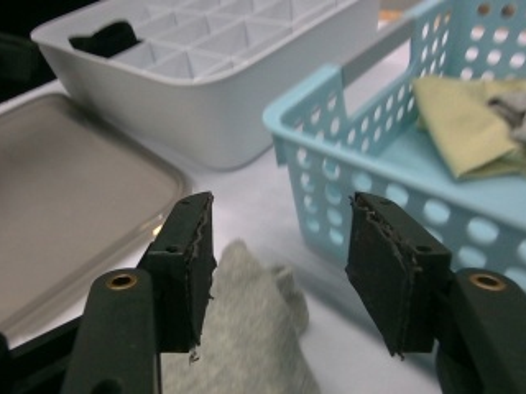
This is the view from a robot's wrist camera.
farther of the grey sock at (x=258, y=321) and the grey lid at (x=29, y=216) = grey lid
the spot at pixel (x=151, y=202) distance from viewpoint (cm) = 26
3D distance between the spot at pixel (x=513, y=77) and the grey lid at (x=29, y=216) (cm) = 37
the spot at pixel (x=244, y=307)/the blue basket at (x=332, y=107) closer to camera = spot at pixel (x=244, y=307)
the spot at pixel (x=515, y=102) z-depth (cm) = 23
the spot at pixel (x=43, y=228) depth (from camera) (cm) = 25
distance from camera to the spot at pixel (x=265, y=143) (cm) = 28
